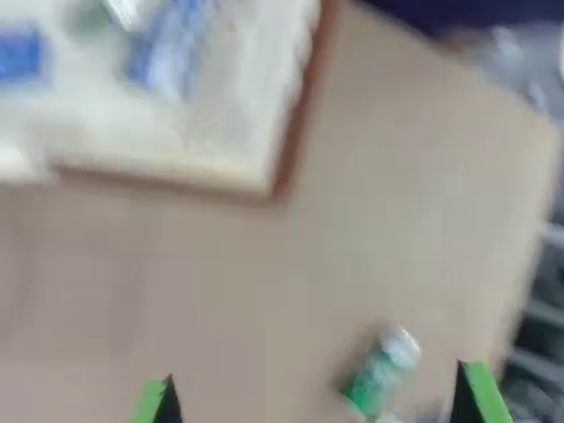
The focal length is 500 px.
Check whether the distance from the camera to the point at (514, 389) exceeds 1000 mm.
Yes
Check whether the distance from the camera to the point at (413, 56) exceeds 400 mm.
Yes
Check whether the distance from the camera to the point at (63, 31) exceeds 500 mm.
No
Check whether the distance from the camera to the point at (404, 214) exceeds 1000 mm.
No
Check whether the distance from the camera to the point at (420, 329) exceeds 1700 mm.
No
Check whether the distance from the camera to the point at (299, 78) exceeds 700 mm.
No
